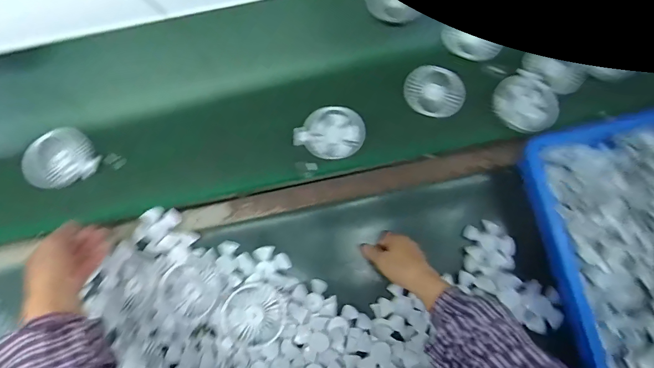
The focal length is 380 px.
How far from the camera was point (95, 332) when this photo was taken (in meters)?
0.433

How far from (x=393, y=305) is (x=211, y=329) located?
0.293 metres

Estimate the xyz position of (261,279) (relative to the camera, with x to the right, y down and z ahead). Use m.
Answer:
(-0.106, 0.154, 0.611)

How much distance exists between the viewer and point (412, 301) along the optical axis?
2.009 ft

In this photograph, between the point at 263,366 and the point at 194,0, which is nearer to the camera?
the point at 194,0

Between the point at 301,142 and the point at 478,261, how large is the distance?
0.362m

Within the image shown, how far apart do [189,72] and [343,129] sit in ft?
1.008

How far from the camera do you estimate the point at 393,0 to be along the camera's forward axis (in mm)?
733

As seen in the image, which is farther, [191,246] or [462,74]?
[462,74]

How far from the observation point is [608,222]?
61.8 centimetres

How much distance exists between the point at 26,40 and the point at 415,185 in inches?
23.16

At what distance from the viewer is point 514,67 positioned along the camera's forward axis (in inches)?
27.62

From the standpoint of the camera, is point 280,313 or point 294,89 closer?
point 280,313

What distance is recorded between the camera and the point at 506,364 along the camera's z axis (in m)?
0.382

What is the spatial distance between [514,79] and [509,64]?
0.163 feet

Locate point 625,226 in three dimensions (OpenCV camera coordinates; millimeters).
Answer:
(464, 67, 590)

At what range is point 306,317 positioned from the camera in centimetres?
60.5

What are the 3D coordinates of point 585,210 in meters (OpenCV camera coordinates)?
(0.413, 0.042, 0.608)

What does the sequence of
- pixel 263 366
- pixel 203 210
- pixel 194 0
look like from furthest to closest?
1. pixel 203 210
2. pixel 263 366
3. pixel 194 0

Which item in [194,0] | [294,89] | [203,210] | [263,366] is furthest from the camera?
[294,89]

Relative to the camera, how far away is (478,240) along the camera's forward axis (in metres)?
0.633

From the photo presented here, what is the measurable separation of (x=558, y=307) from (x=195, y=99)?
0.742 meters

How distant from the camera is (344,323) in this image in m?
0.598
